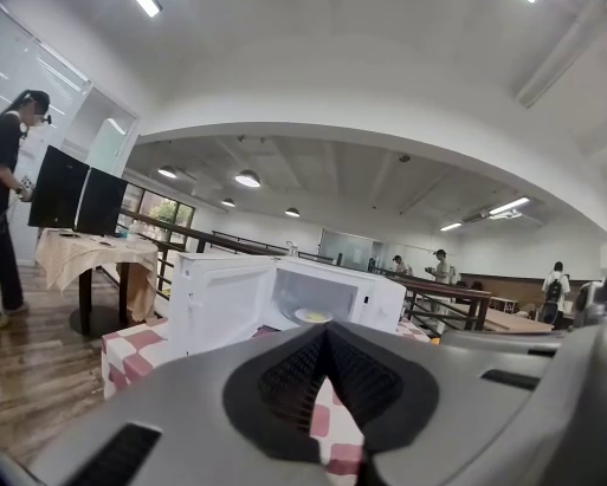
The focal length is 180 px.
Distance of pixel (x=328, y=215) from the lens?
4.55 m.

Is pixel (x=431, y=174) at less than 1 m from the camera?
No.

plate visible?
Yes.

